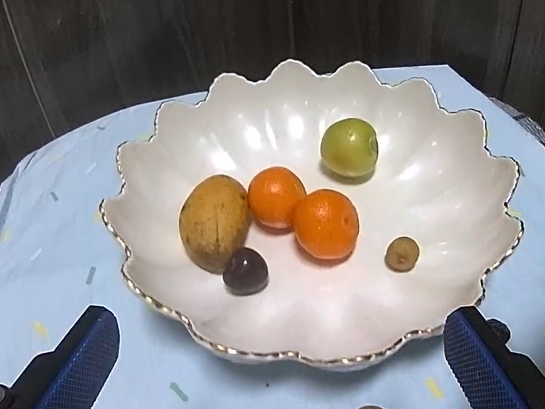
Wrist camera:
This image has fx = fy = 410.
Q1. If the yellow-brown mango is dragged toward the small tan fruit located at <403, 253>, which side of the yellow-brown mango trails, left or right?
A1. Left

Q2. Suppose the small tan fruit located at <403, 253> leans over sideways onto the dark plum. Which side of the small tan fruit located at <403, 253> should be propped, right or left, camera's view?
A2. Left

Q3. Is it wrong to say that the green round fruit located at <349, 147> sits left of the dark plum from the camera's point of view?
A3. Yes

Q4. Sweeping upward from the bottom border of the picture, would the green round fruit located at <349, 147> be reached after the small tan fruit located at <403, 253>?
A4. Yes

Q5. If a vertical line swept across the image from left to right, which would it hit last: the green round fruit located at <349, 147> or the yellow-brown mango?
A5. The green round fruit

